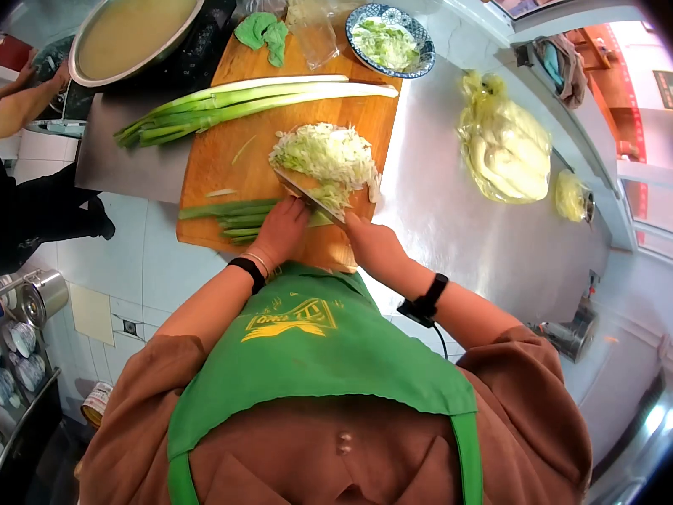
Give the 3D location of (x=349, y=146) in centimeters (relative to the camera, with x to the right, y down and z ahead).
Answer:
(2.9, -22.7, 52.3)

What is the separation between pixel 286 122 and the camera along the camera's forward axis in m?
0.497

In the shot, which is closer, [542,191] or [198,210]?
[198,210]

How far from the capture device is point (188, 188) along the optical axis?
47.5 centimetres

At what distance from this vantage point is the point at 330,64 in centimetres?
47.5

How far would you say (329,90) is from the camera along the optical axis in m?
0.475

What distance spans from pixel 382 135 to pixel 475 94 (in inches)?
14.72

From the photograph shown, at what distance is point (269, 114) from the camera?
48.3cm

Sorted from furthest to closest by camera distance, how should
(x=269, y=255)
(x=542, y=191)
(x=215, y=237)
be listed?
1. (x=542, y=191)
2. (x=215, y=237)
3. (x=269, y=255)

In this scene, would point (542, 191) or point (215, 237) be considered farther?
point (542, 191)

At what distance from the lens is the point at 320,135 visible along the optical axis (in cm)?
50.8

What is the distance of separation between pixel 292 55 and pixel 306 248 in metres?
0.456

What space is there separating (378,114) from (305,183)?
0.788ft

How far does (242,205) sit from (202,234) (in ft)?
0.361

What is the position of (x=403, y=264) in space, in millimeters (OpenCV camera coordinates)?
(103, 19, 387)

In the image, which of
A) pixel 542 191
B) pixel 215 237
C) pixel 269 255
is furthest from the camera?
pixel 542 191

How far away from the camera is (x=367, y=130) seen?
1.785ft

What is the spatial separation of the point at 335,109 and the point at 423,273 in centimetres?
40.0

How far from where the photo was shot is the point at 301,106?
495mm

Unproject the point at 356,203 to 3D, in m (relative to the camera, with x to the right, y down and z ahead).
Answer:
(0.045, -0.112, 0.582)

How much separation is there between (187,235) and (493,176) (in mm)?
808

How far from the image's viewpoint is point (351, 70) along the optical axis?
1.638ft
